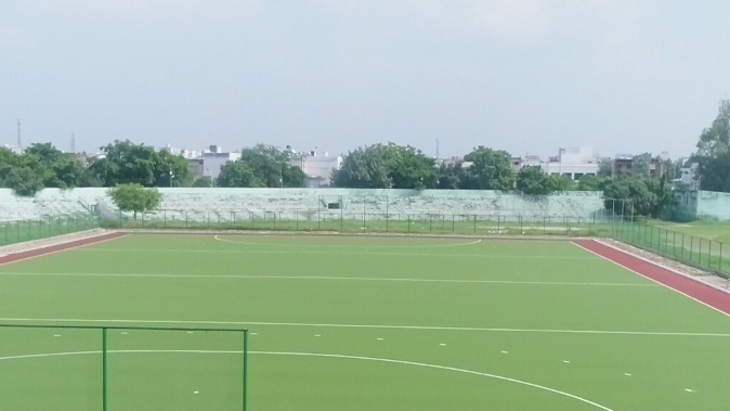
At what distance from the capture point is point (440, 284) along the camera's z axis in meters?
38.0

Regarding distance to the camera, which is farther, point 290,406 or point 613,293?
point 613,293

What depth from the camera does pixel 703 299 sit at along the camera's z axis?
34721mm

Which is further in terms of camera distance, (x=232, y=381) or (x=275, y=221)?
(x=275, y=221)

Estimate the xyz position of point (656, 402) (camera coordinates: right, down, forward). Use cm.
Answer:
(582, 393, 1807)

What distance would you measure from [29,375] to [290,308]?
40.0ft

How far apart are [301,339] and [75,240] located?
4060 centimetres

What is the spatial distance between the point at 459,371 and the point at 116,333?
9392 mm

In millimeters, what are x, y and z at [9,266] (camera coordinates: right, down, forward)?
(-16986, 2917, 43624)

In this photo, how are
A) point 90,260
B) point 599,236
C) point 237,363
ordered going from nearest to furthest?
point 237,363 → point 90,260 → point 599,236

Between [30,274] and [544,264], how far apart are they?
25368 millimetres

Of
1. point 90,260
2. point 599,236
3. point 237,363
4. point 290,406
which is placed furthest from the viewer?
point 599,236

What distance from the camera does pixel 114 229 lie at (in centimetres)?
7167

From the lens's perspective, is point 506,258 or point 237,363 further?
point 506,258

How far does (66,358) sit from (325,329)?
8042 millimetres

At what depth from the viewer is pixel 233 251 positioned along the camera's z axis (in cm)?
5435

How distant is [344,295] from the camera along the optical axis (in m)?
34.1

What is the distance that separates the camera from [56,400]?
56.1 feet

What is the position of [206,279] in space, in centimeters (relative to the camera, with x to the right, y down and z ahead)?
(-676, 316, 3891)

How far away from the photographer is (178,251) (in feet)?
176

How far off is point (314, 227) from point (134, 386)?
55908 millimetres

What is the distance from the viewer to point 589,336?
2590cm

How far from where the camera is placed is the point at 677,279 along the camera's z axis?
41.7 meters
